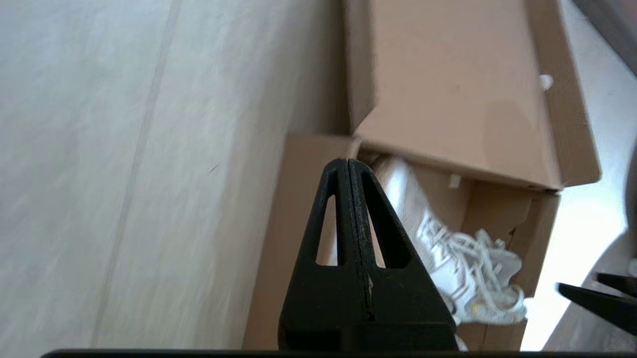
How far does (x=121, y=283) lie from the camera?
267 mm

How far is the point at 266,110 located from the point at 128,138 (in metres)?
0.11

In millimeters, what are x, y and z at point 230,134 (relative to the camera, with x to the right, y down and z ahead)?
(-77, -43, 285)

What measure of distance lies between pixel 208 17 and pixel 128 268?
215 mm

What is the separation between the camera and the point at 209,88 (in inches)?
10.65

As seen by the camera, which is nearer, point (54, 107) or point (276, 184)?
point (54, 107)

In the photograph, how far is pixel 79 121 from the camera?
0.23 m

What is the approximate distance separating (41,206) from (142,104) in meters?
0.10

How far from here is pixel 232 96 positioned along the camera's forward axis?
28.0 cm

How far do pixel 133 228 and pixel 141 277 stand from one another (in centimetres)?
4.3

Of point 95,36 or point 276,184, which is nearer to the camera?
point 95,36

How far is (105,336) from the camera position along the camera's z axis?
0.891 ft

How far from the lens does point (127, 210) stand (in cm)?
26.0

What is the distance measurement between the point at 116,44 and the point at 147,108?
47 millimetres

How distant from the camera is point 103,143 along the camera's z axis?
242 millimetres

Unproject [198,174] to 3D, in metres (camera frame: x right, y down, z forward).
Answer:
(-0.103, -0.008, 0.279)

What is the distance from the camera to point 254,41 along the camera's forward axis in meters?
0.28

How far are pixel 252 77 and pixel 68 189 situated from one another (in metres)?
0.17

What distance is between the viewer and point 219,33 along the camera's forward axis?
26.3 cm

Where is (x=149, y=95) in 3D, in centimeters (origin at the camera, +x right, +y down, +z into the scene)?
(-13.0, -6.9, 25.1)
